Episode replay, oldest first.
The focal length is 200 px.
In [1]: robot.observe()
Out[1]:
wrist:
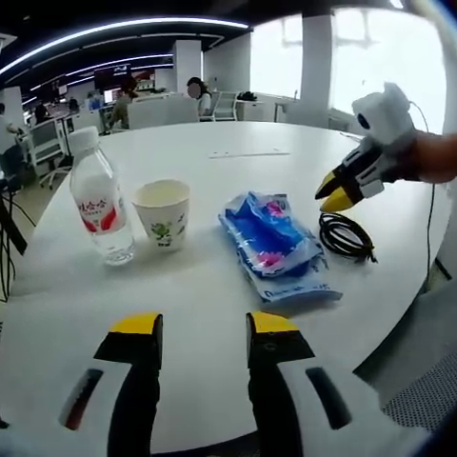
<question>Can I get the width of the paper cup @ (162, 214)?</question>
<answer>0.06 m.</answer>
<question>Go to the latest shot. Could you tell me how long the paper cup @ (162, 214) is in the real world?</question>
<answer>0.09 m.</answer>
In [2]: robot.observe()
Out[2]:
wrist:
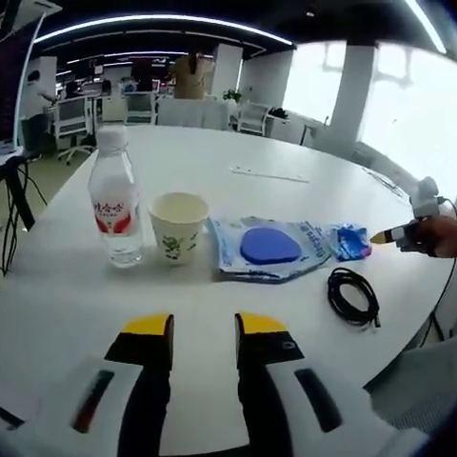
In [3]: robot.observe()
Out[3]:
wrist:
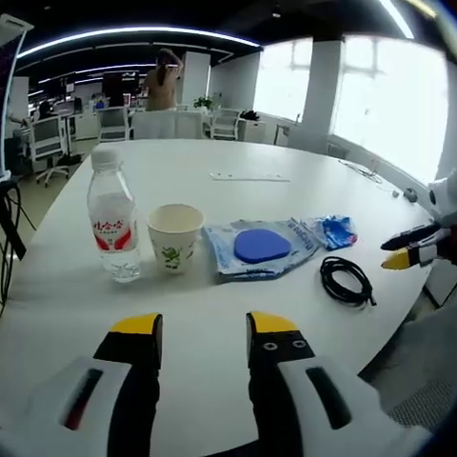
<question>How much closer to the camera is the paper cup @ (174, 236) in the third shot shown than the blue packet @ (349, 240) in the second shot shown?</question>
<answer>0.12 m.</answer>
